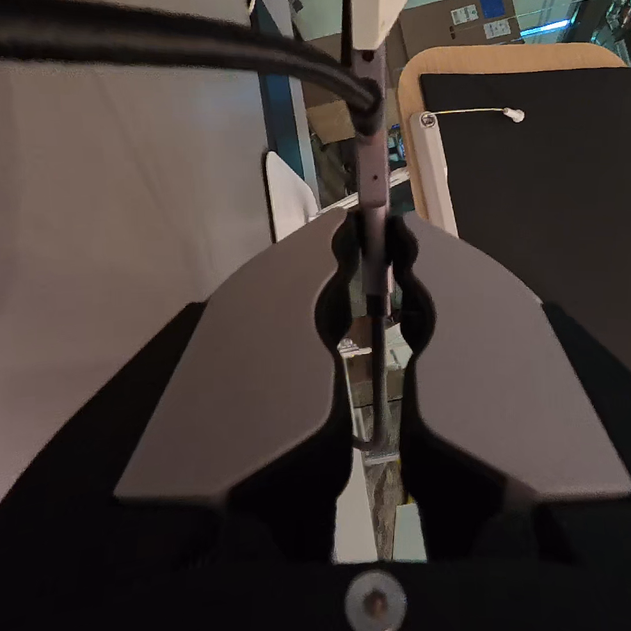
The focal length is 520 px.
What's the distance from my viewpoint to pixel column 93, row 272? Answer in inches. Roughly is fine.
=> 8 in
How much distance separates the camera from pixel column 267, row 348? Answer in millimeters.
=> 89 mm
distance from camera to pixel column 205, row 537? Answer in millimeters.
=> 68 mm
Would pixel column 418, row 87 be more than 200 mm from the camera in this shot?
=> yep
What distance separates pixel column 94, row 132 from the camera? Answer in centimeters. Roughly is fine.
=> 22 cm
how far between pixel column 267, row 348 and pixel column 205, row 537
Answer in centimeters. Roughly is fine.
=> 3 cm
